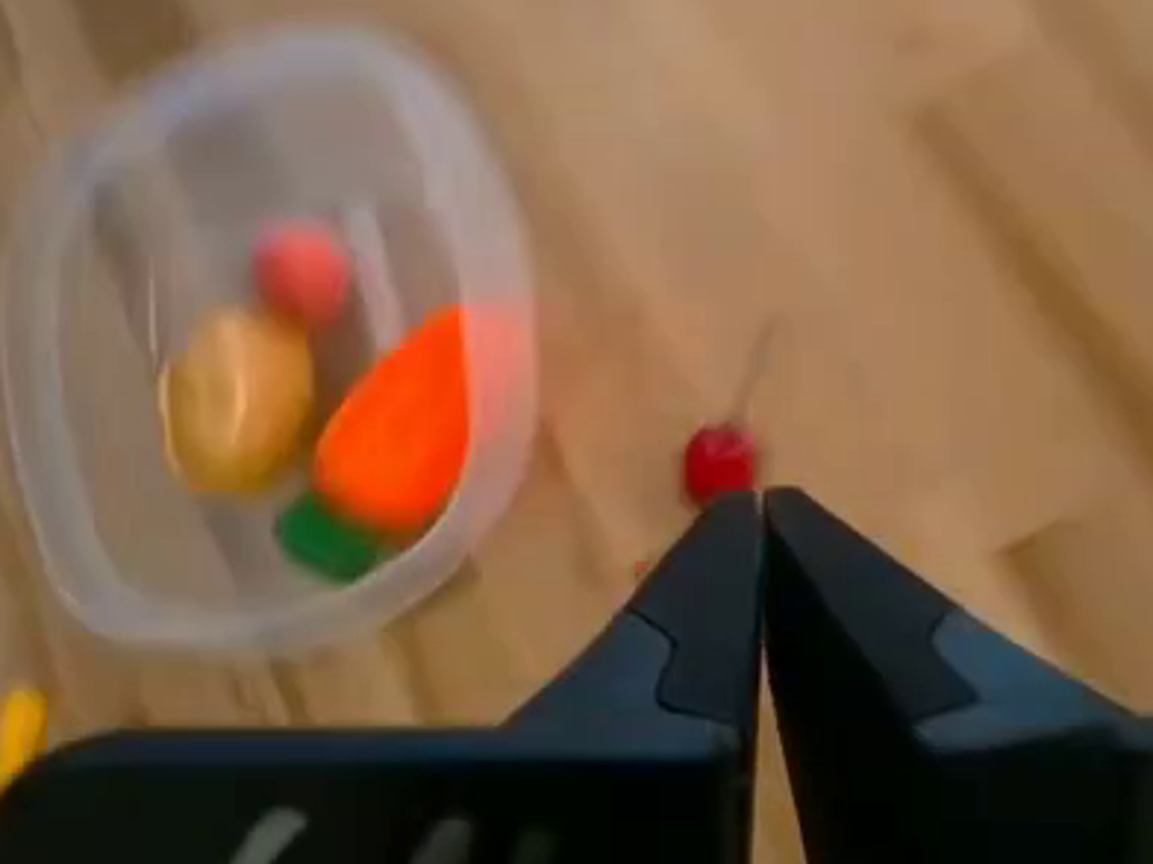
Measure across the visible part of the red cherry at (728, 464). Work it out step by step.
Actual size ≈ 2.0 cm
Edge pixels: (683, 464), (757, 464)
Apparent size = 757 − 683 = 74 px
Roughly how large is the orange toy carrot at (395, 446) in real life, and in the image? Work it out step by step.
Actual size ≈ 5.6 cm
Edge pixels: (350, 515), (464, 344)
Apparent size = √((464 − 350)² + (515 − 344)²) = 206 px
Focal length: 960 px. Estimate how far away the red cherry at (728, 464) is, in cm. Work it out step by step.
Distance from the camera = focal length × actual size ÷ apparent size = 960 × 2.0 ÷ 74 = 25.9 cm
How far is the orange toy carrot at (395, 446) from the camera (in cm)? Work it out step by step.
Distance from the camera = focal length × actual size ÷ apparent size = 960 × 5.6 ÷ 206 = 26.1 cm
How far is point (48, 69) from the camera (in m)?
0.382
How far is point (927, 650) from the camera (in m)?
0.068
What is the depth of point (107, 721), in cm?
34.2
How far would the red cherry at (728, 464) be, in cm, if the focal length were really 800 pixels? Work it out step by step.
Distance from the camera = focal length × actual size ÷ apparent size = 800 × 2.0 ÷ 74 = 21.6 cm
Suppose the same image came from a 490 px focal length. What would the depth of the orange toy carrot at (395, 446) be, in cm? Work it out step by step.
Distance from the camera = focal length × actual size ÷ apparent size = 490 × 5.6 ÷ 206 = 13.3 cm
